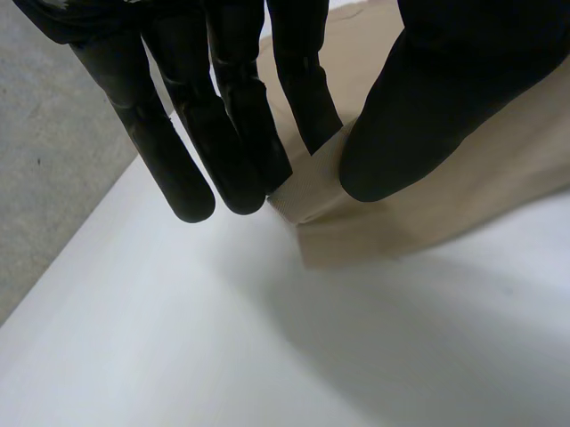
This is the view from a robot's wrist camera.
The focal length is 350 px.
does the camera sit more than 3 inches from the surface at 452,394 Yes
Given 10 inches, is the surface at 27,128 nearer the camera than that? No
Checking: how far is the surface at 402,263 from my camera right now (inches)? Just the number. 6.5
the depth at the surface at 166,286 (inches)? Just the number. 11.2
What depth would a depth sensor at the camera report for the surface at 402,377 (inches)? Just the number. 5.4
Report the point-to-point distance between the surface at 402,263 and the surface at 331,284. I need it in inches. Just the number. 1.5
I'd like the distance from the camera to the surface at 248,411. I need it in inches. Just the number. 6.7
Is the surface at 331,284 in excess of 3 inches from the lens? Yes
